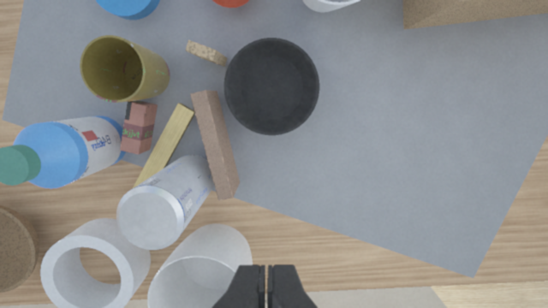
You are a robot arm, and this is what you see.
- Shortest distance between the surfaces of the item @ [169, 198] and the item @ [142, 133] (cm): 3 cm
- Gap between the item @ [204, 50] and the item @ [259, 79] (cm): 1 cm
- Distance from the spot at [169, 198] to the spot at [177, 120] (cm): 13 cm
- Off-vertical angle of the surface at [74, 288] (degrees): 0°
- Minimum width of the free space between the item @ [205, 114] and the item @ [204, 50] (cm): 3 cm
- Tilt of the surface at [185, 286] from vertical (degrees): 8°
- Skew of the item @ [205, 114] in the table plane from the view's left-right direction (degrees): 77°
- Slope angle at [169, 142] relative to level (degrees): 0°
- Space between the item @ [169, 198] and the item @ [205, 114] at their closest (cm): 1 cm
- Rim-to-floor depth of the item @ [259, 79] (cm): 3 cm
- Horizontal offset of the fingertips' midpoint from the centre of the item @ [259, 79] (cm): 8 cm
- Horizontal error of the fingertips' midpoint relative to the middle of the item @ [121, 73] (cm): 17 cm
